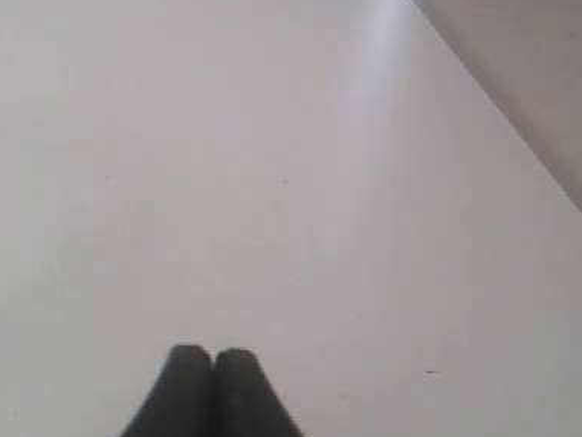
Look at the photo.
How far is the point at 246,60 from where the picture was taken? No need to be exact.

Around 56cm.

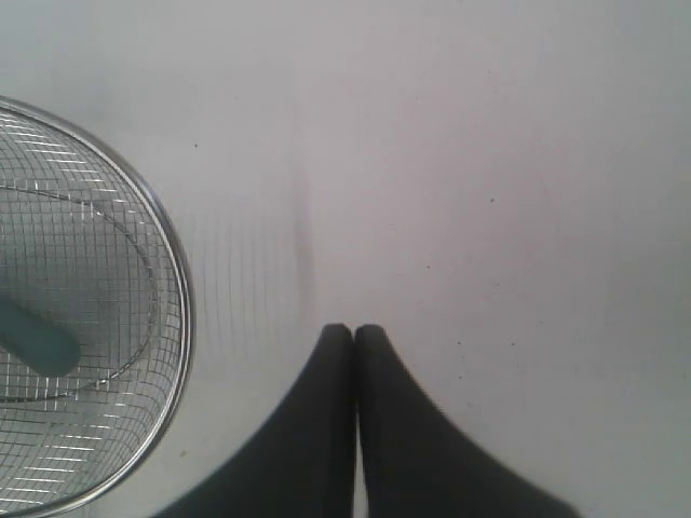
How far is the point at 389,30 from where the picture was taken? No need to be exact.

Around 28cm.

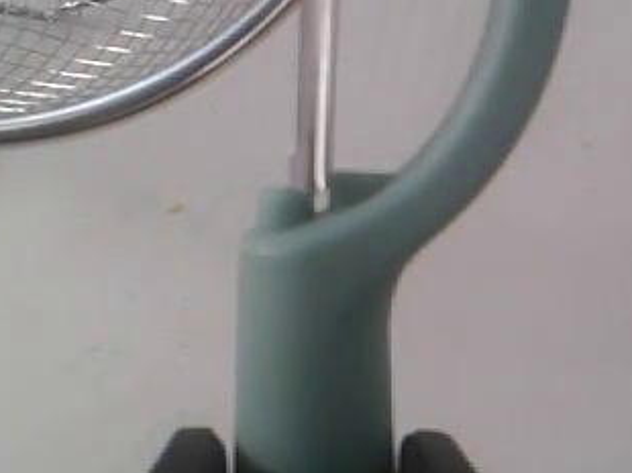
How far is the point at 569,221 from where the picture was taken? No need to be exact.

Around 26cm.

